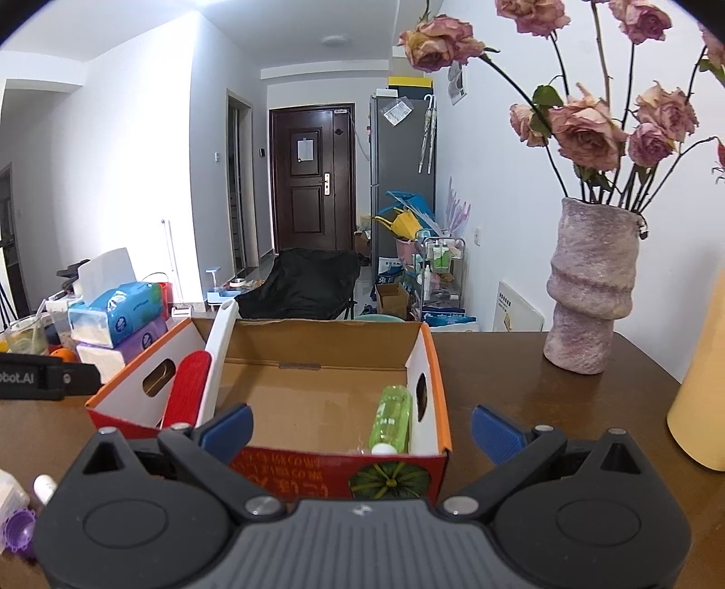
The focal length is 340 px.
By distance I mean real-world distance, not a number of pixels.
Between the point at (638, 318) and the point at (142, 226), what's the distance? Round it.
3.2 m
How far into the scene is the point @ (589, 290), counting from the camera? Round it.
0.4 m
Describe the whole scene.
An open box holding a green bottle and a red and white object sits on a dark brown table, with a black gripper in the foreground. Tissue packs and other clutter lie to the left, and a tall textured vase of pink flowers stands to the right. Behind the table are white walls, a dark chair, a grey refrigerator and a closed door.
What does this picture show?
A black gripper with blue pads reaches toward an open cardboard box on a dark table in a home.
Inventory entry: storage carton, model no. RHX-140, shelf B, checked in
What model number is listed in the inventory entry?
RHX-140
In terms of distance from the camera, does the point at (599, 394) exceed the point at (379, 299)?
no
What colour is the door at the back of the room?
Dark brown
how far is it the point at (403, 207) to the point @ (589, 290)
Round it.
2.3 m
